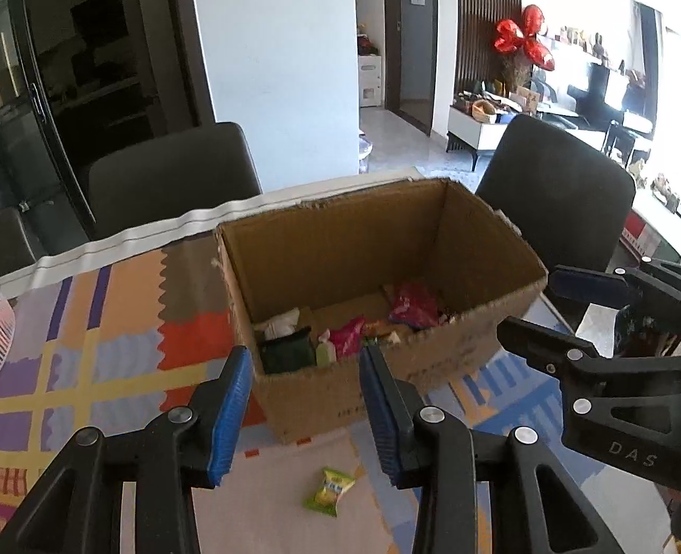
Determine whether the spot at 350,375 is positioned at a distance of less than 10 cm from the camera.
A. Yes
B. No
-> B.
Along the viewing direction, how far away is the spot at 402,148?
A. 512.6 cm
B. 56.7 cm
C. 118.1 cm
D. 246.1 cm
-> D.
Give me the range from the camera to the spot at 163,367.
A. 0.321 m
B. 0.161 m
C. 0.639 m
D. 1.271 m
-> A.
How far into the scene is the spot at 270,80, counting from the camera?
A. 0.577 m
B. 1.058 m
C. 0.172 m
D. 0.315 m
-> B.
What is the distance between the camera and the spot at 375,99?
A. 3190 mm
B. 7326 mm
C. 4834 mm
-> A.
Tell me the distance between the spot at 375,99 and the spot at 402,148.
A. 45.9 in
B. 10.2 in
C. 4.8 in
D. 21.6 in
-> A.
